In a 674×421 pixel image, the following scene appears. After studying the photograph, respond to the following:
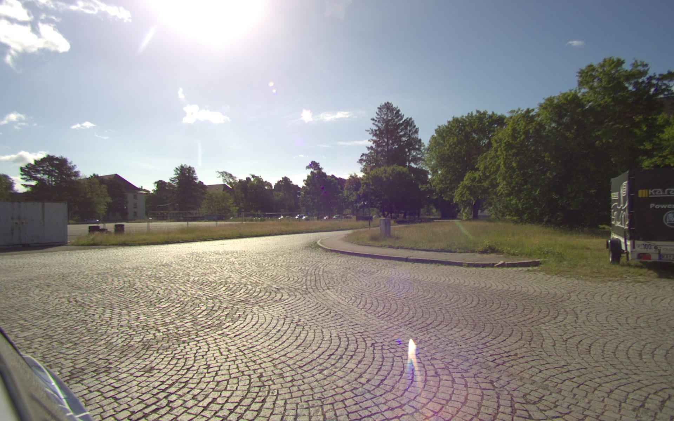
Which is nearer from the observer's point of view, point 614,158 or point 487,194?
point 614,158

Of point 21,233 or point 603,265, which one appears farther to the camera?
point 21,233

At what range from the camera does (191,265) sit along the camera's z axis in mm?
11543

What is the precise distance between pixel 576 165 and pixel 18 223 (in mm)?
34303

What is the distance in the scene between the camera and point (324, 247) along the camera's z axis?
57.5 ft

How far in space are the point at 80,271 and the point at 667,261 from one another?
48.8 ft

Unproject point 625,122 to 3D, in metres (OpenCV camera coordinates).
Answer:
(22.15, -6.38, 26.40)

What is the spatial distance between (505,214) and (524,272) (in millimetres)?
27669

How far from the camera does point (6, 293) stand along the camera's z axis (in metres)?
7.18

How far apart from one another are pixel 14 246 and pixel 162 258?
1255cm

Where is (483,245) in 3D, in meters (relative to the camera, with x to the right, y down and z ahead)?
(5.20, 1.21, 12.00)

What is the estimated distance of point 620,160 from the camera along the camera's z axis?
2154 centimetres

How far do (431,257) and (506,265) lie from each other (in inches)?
98.0

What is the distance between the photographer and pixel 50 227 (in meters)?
20.9

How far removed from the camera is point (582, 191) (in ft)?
72.9

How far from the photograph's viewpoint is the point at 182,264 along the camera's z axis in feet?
37.9

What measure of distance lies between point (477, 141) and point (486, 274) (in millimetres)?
52773

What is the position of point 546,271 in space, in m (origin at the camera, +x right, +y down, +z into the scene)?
(5.26, 1.47, 8.57)

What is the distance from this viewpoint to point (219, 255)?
47.8 ft

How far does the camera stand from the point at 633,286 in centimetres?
669

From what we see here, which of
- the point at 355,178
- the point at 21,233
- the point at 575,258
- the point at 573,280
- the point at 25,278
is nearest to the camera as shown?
the point at 573,280

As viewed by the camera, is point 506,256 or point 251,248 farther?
point 251,248

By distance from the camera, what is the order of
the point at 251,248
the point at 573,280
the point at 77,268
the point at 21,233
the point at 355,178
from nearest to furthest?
the point at 573,280, the point at 77,268, the point at 251,248, the point at 21,233, the point at 355,178
